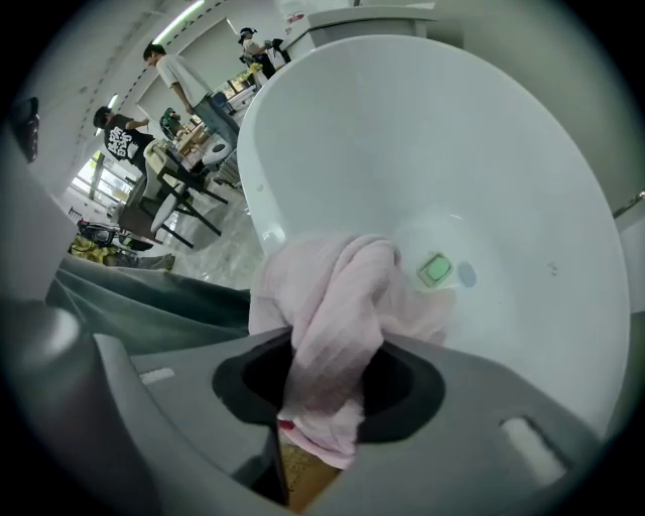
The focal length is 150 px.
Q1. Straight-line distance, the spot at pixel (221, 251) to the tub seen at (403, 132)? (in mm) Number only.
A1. 1365

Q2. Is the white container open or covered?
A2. Open at the top

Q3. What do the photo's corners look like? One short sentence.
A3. The corners are black because of the round fisheye view.

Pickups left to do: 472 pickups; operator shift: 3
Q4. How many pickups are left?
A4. 472 pickups

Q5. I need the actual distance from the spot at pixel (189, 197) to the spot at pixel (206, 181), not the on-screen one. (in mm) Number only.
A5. 355

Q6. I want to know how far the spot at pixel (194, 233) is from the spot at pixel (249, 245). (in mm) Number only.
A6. 981

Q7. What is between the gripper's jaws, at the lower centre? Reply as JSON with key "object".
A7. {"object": "pink cloth"}

